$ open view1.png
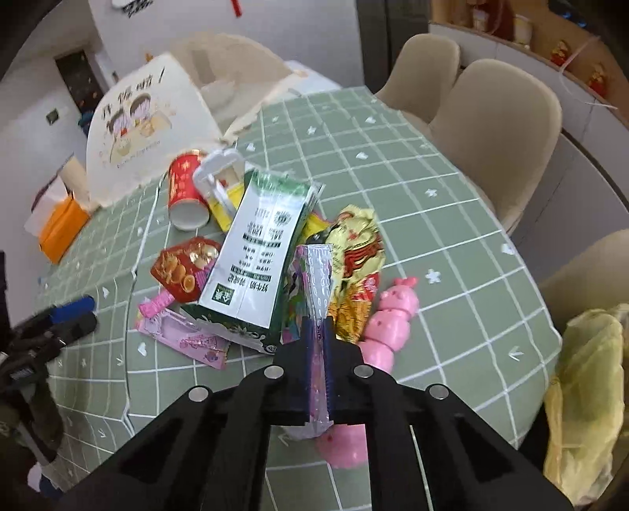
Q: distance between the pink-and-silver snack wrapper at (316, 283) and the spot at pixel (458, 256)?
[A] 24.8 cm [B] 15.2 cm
B
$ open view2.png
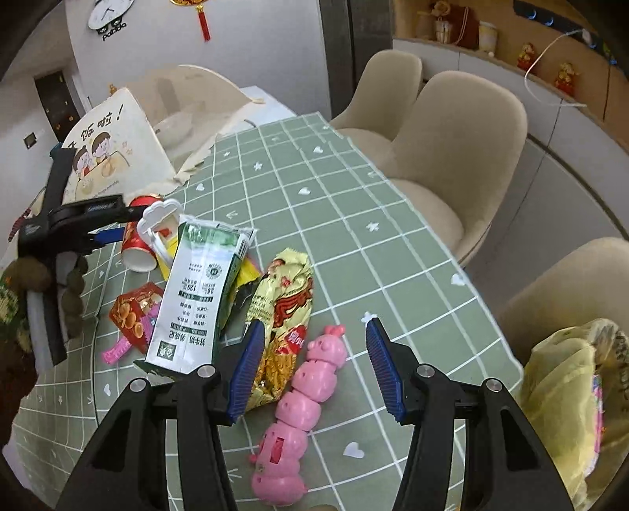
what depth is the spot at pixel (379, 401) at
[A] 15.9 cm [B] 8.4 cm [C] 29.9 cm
A
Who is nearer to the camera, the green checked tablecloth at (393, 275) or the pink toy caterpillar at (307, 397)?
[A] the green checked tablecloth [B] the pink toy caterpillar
B
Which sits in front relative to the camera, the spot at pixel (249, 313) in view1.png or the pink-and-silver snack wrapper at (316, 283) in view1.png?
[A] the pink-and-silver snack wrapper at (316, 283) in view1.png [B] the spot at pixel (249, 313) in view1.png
A
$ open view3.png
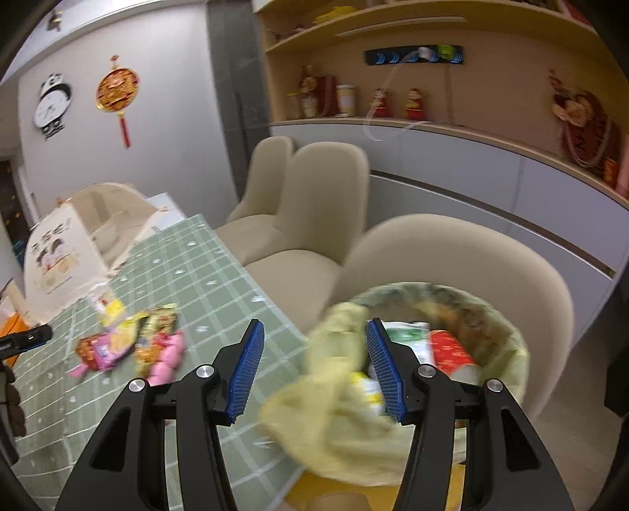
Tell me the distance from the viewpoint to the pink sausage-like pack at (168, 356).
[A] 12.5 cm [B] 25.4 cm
B
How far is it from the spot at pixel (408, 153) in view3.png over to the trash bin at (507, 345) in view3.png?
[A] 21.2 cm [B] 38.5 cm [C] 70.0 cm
C
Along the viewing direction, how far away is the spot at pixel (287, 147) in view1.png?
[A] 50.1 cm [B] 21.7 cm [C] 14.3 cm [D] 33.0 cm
D
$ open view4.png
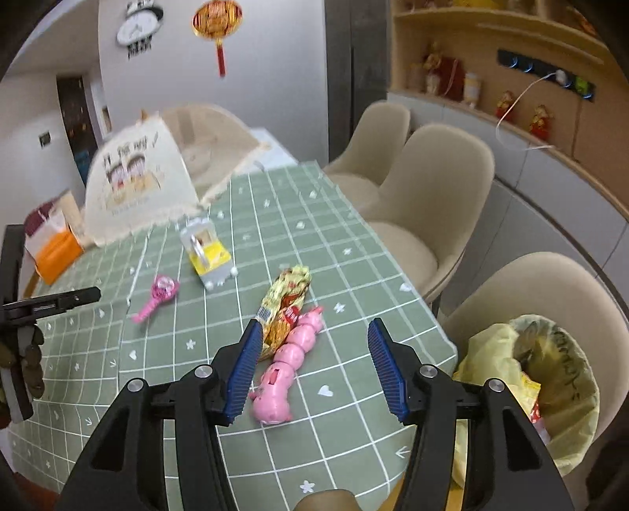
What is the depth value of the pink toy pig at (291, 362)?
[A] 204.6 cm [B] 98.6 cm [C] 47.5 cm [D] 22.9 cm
D
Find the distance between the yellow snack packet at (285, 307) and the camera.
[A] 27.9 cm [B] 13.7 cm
A
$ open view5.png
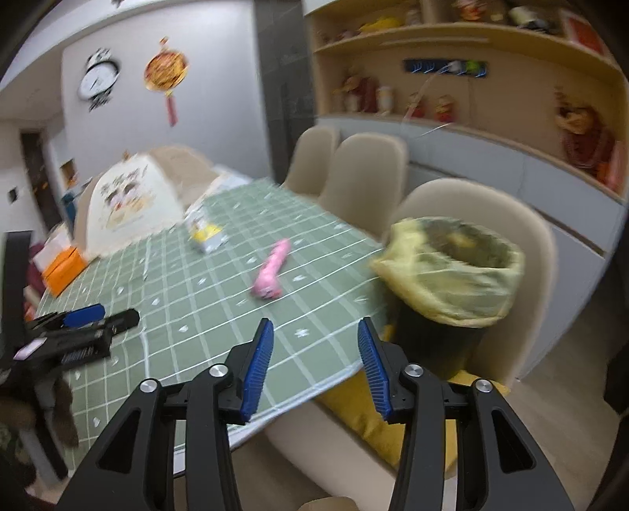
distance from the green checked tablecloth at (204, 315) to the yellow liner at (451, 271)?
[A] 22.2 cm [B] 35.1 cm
B
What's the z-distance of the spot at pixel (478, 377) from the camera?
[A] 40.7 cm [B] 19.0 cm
A
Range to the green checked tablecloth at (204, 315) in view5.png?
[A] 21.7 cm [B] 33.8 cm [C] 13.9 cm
B
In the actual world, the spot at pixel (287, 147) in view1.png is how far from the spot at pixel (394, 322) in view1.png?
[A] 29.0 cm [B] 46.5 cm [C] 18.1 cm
A
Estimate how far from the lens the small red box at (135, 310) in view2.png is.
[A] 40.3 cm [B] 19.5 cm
B
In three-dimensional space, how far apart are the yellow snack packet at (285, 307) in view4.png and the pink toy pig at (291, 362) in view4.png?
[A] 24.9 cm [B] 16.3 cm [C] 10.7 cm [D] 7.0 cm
D
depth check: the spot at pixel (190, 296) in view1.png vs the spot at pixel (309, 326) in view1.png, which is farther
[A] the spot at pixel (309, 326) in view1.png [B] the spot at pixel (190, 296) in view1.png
B
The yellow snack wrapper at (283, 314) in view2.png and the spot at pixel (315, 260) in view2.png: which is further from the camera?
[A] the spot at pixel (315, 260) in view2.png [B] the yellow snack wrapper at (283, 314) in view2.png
A
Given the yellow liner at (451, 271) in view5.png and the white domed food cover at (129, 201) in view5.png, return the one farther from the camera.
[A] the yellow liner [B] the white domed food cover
B
